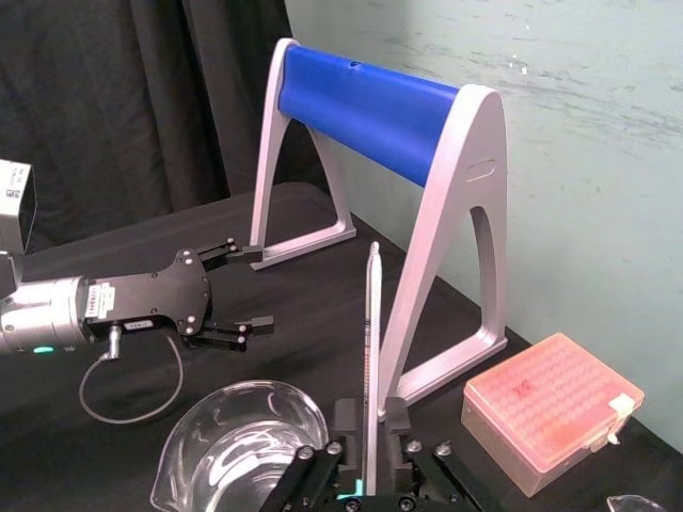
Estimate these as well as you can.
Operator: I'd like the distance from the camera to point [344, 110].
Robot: 0.37 m from the camera.
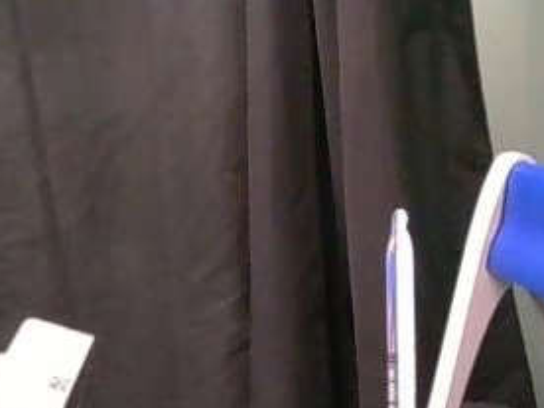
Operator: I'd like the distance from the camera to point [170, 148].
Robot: 1.14 m from the camera.
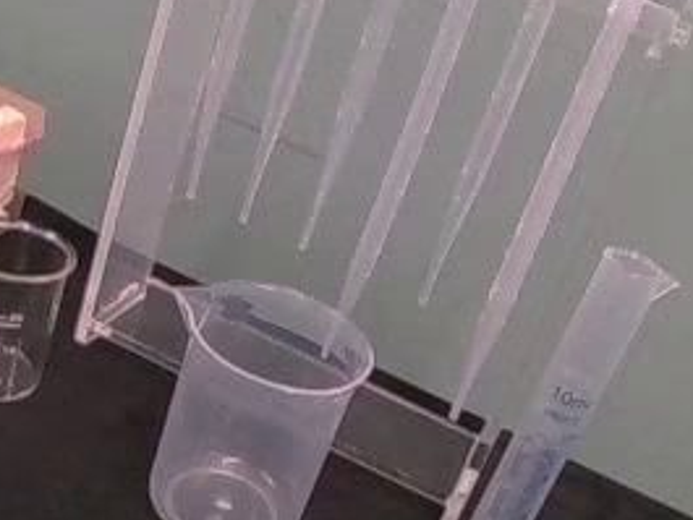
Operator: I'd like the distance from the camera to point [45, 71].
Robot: 0.74 m from the camera.
